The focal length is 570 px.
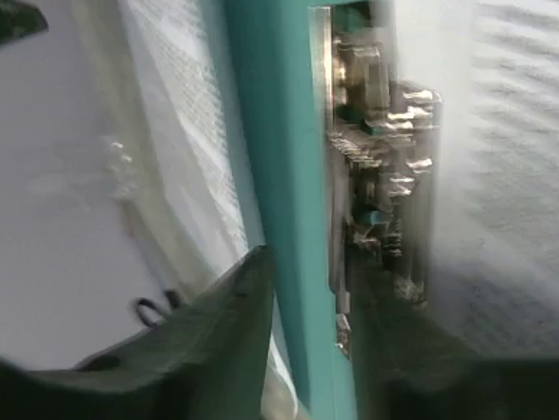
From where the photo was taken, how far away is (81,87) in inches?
23.56

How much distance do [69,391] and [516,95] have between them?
72 millimetres

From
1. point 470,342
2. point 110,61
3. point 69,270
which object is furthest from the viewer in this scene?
point 69,270

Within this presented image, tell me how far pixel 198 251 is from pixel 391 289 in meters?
0.265

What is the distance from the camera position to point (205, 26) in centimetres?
19.5

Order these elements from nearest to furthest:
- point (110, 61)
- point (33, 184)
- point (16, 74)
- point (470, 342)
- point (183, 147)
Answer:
point (470, 342) < point (183, 147) < point (110, 61) < point (16, 74) < point (33, 184)

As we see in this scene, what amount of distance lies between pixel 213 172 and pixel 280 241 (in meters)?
0.060

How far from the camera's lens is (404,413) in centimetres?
4.4

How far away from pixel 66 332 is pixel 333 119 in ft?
2.303

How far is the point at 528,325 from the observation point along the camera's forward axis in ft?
0.334

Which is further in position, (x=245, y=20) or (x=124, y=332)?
(x=124, y=332)

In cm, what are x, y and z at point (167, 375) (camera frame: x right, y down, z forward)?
(-1.3, 1.9, 6.8)

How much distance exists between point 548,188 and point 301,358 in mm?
160

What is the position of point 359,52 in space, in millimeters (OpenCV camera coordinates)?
(16, -32, 114)

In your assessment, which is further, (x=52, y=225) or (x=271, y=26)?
(x=52, y=225)

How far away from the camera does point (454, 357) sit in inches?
3.01

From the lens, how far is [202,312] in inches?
3.90

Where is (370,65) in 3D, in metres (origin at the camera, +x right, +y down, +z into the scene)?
(0.018, -0.029, 0.112)

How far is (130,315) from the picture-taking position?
2.585 ft

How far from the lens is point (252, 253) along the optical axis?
0.138 metres

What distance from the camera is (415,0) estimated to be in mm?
94

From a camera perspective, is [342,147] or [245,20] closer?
[342,147]

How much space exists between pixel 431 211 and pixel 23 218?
0.621 m
